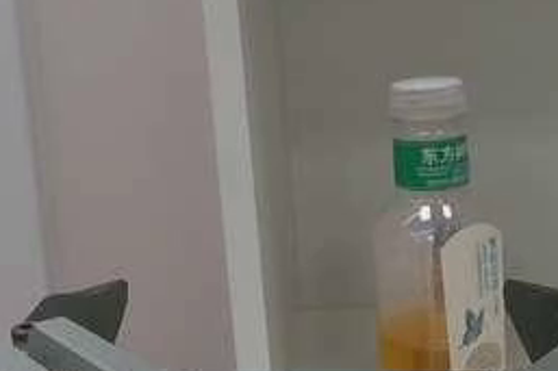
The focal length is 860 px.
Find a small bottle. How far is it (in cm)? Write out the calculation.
Pixel: (428, 211)
Opposite edges: (380, 220), (460, 229)
Size in pixels = sqrt((460 - 380)^2 + (229 - 220)^2) = 81 px
True size ≈ 4.4 cm
Depth = focal length * true size / size in pixels = 860 * 4.4 / 81 = 46.7 cm
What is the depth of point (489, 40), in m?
0.662
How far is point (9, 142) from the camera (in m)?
0.706
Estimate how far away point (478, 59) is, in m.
0.665
